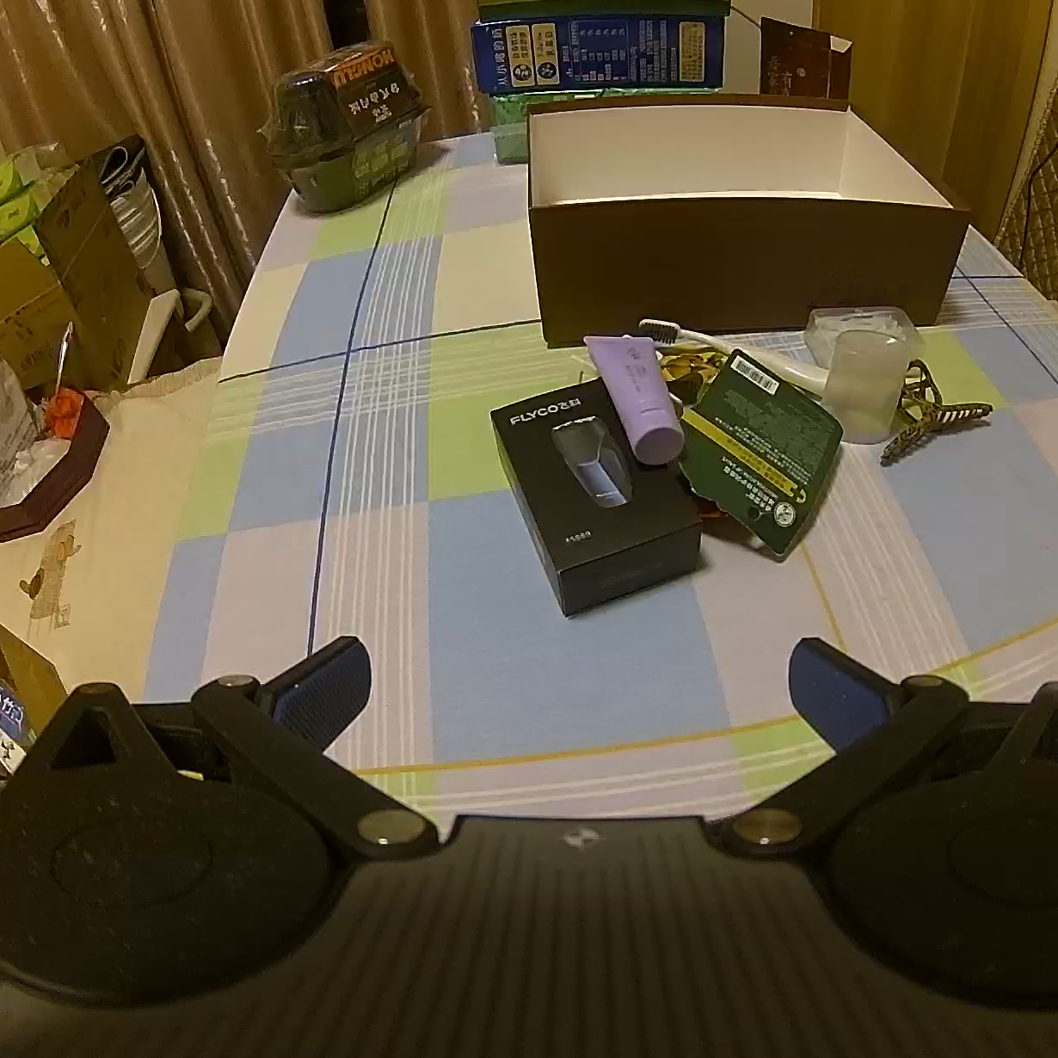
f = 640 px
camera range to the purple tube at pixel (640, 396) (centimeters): 35
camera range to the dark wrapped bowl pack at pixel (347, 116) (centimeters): 59
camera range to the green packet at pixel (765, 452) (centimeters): 37
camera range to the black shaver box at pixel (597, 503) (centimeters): 34
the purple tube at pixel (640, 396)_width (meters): 0.03
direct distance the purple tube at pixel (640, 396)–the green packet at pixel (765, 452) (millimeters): 83
